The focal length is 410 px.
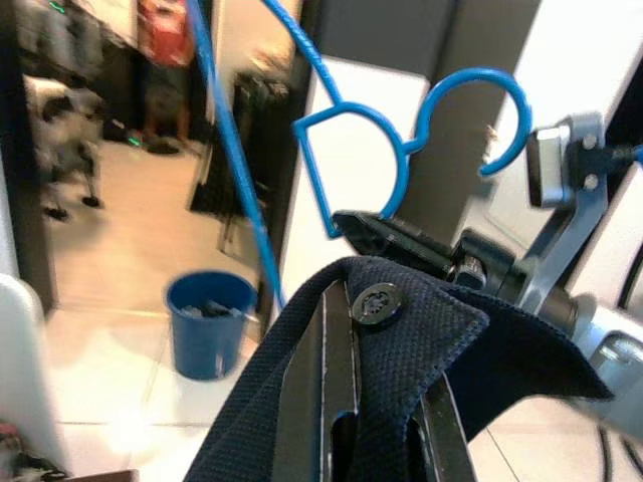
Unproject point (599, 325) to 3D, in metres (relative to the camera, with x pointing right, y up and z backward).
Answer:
(0.129, -0.041, -0.195)

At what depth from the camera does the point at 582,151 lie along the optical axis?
0.578 feet

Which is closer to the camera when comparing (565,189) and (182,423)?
(565,189)

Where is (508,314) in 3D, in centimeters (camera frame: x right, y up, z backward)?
(4.2, -1.8, -9.5)

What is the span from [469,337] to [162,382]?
125.1cm

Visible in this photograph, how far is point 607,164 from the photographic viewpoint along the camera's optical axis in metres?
0.175

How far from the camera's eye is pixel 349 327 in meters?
0.080

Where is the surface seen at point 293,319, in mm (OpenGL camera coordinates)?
(-9, -22, -112)

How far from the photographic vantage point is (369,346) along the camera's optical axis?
0.074 metres

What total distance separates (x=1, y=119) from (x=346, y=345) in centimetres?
118.8

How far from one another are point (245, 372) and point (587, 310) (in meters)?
0.169

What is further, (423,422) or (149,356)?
(149,356)

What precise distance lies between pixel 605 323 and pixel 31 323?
48.9cm

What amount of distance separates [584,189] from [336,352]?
161 mm

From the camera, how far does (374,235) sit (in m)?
0.208

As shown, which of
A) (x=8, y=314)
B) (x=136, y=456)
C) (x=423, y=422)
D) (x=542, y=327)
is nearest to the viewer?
(x=423, y=422)

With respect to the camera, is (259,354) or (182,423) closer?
(259,354)

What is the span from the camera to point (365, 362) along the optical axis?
7.2cm

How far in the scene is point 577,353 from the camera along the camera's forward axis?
9.5 centimetres

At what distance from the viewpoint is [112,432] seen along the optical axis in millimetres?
1006

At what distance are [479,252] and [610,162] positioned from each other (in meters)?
0.065

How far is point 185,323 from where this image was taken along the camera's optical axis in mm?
1091

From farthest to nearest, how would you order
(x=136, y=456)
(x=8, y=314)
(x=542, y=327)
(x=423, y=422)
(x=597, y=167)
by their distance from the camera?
(x=136, y=456)
(x=8, y=314)
(x=597, y=167)
(x=542, y=327)
(x=423, y=422)
